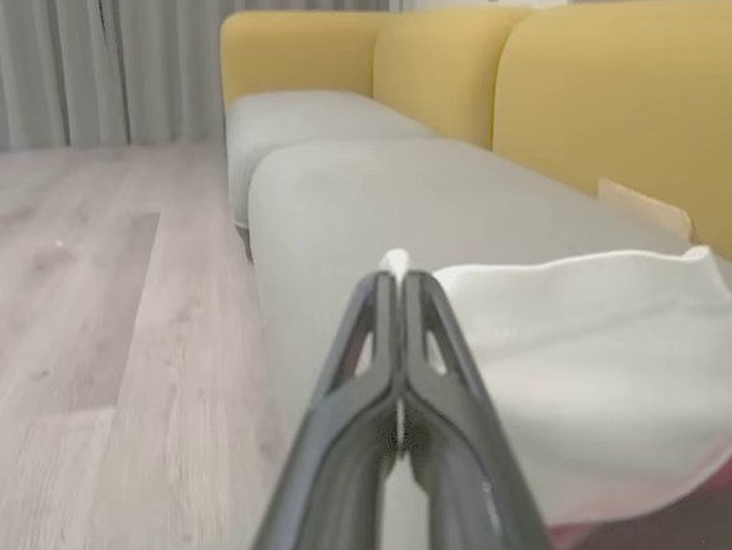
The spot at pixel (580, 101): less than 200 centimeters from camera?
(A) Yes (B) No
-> A
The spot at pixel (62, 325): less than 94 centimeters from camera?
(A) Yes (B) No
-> B
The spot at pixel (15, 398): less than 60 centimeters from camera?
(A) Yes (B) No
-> B
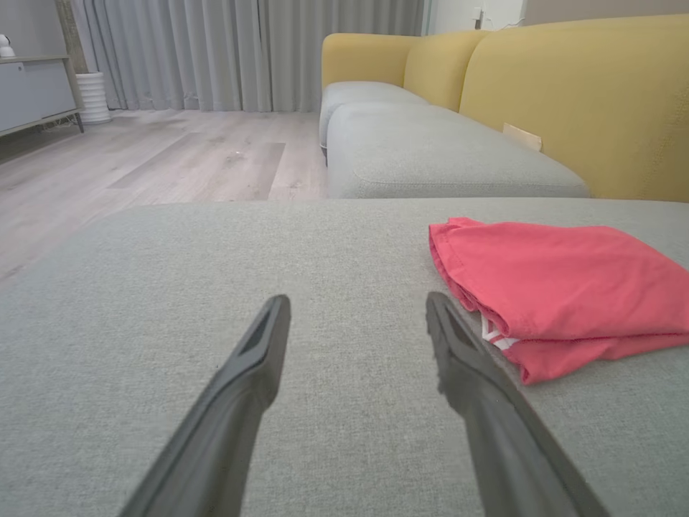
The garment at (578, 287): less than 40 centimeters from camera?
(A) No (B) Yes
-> B
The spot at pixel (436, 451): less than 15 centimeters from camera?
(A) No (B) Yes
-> A
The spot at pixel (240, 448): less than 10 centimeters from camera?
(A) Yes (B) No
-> A
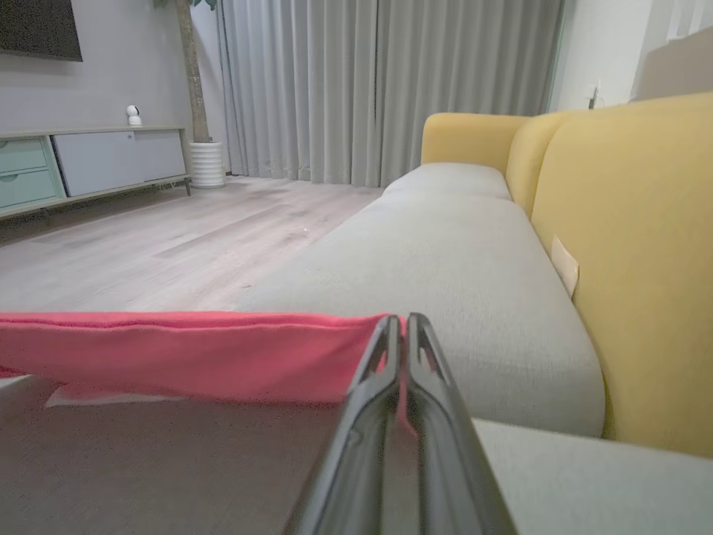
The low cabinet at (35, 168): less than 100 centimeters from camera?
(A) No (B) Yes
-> A
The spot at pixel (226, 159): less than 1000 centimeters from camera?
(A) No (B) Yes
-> B
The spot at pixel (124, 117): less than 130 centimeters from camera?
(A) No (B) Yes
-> A
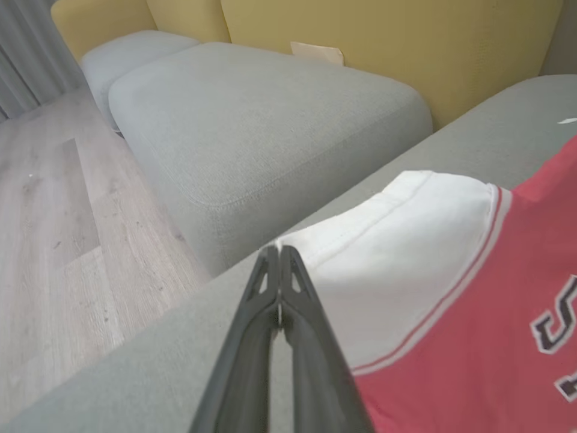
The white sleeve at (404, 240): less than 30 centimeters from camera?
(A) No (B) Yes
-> B
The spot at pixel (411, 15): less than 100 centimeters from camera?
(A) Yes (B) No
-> A
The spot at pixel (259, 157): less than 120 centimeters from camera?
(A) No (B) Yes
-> B
